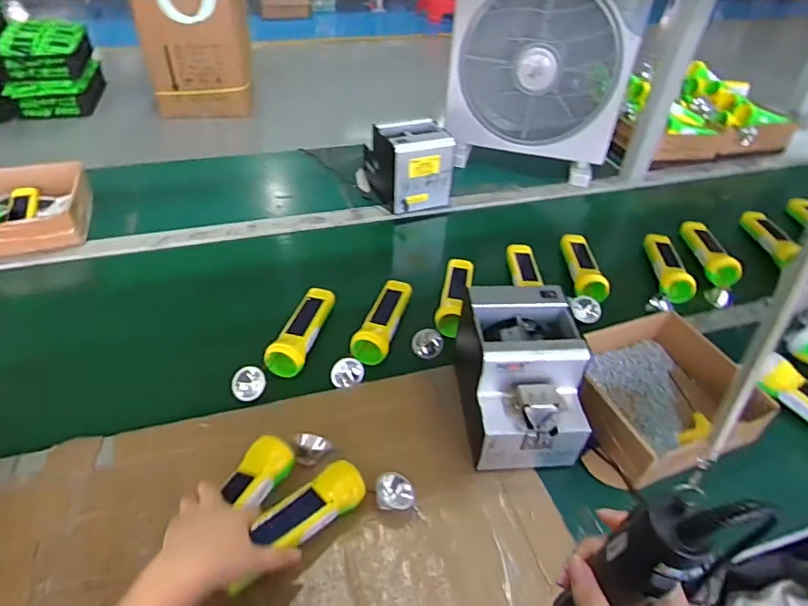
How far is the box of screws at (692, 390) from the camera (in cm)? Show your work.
Endpoints: (590, 425), (737, 365)
Actual size ≈ 21.1 cm
Size in pixels = √((737 − 590)² + (425 − 365)²) = 159 px
Focal length ≈ 520 px
Depth = focal length × actual size ÷ size in pixels = 520 × 21.1 ÷ 159 = 69.0 cm
